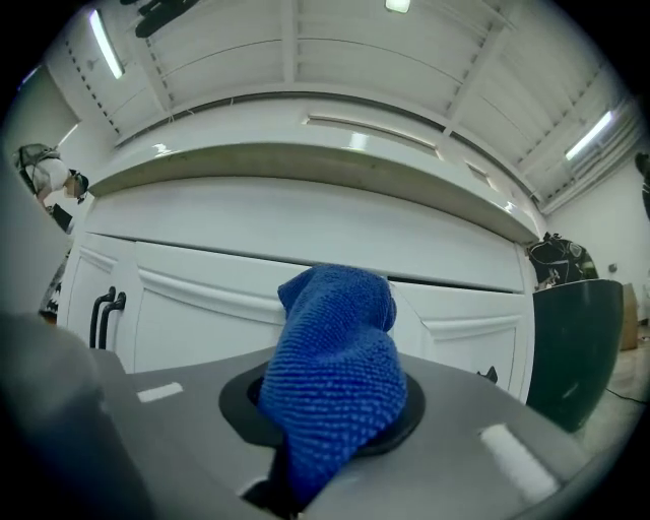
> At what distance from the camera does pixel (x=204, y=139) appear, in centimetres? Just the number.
11.9
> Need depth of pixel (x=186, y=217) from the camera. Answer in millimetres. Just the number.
128
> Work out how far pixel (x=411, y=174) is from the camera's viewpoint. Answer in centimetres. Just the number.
13.1
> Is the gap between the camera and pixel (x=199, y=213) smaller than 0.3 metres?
Yes.
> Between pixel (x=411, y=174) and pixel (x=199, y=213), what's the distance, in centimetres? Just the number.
22.3
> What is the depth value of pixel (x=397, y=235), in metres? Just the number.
0.144
